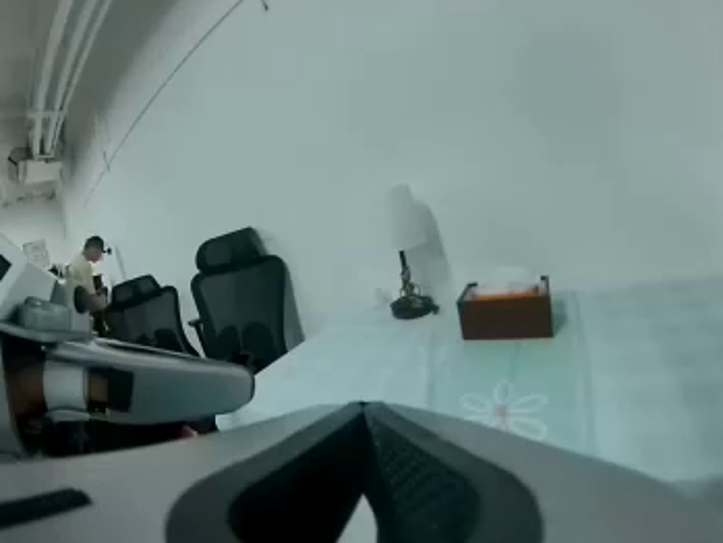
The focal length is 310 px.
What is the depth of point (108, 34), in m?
1.963
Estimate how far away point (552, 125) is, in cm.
69.8
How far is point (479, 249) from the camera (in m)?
0.879
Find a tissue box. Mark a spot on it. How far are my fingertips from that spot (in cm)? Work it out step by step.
Where the fingertips would meet: pixel (346, 391), depth ≈ 10.7 cm
Tissue box: pixel (504, 313), depth ≈ 62.6 cm
Ahead = object depth - fingertip depth = 62.6 - 10.7 = 51.9 cm
Right of the fingertips ≈ 30.3 cm
Down from the fingertips ≈ 9.5 cm
Straight-line distance = √(ahead² + right² + down²) = √(51.9² + 30.3² + 9.5²) = 60.8 cm
